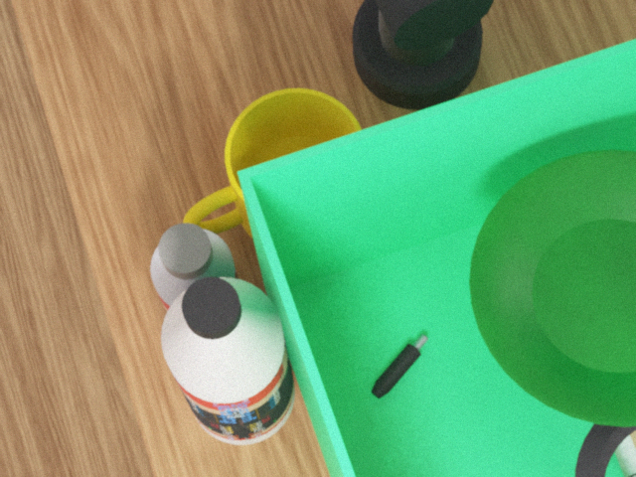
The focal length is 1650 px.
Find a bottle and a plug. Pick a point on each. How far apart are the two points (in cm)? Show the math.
Bottle: at (230, 359), depth ≈ 87.1 cm
Plug: at (398, 368), depth ≈ 102.5 cm
Difference in the image plane ≈ 9.8 cm
Depth difference = 102.5 − 87.1 = 15.4 cm
Distance = √(difference in the image plane² + depth difference²) = √(9.8² + 15.4²) = 18.3 cm
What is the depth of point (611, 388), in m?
0.876
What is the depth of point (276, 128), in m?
1.065
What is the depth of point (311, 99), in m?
1.024
